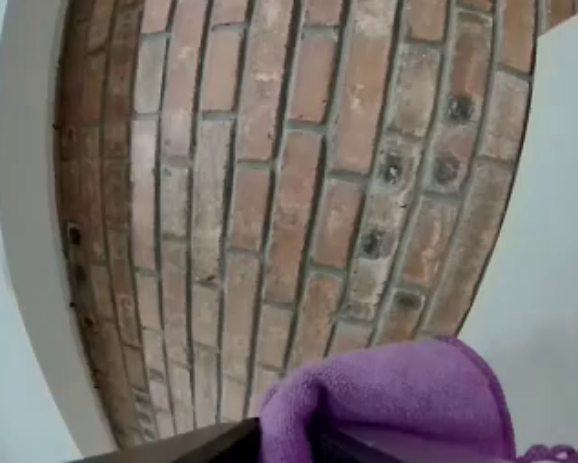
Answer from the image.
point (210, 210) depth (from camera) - 389 millimeters
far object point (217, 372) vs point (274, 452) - point (217, 372)
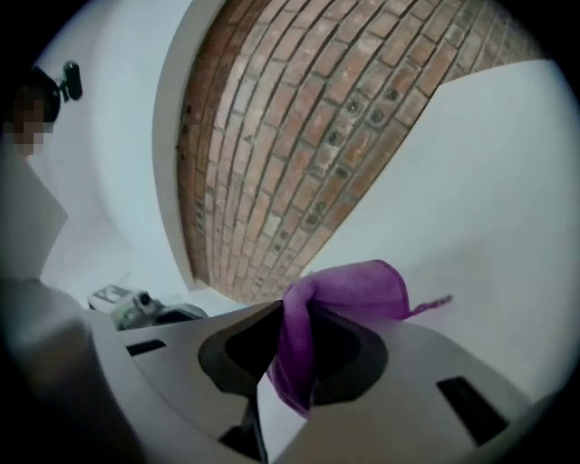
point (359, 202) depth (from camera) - 378 millimeters
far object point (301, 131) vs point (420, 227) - point (301, 131)
